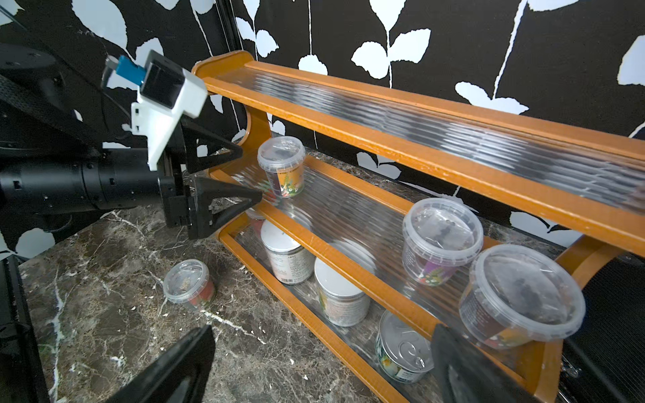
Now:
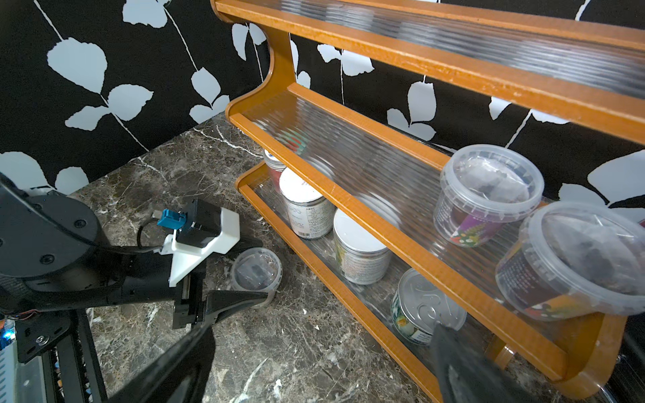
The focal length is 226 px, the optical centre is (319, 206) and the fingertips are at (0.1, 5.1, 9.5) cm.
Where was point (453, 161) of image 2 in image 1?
[411, 213]
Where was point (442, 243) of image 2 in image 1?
[412, 284]
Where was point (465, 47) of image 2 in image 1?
[407, 128]
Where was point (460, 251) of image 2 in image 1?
[429, 289]
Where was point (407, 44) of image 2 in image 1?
[362, 127]
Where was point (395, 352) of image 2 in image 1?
[382, 393]
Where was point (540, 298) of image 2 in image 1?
[494, 330]
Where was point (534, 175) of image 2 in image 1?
[475, 222]
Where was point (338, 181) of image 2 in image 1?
[315, 230]
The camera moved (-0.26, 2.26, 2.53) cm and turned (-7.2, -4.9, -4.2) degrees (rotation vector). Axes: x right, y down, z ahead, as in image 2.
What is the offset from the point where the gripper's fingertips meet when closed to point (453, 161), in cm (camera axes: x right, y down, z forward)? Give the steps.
In image 1: (411, 213)
Lens distortion: small, but non-square pixels can throw off triangulation
Estimated depth ≈ 19.1 cm
Right of the camera ≈ 11.4 cm
Down from the camera ≈ -3.6 cm
From the fingertips = (right, down, depth) - fingertips = (11.4, -3.6, 19.1) - (0.1, 5.1, 9.5) = (11.3, -8.7, 9.6) cm
If I closed now, would that point be between the fingertips? no
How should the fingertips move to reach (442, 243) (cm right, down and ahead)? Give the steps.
In image 1: (412, 284)
Lens distortion: small, but non-square pixels can throw off triangulation
Estimated depth ≈ 22.1 cm
Right of the camera ≈ 12.1 cm
Down from the camera ≈ 3.4 cm
From the fingertips = (right, down, depth) - fingertips = (12.1, 3.4, 22.1) - (0.1, 5.1, 9.5) = (12.0, -1.7, 12.6) cm
If I closed now, would that point be between the fingertips? no
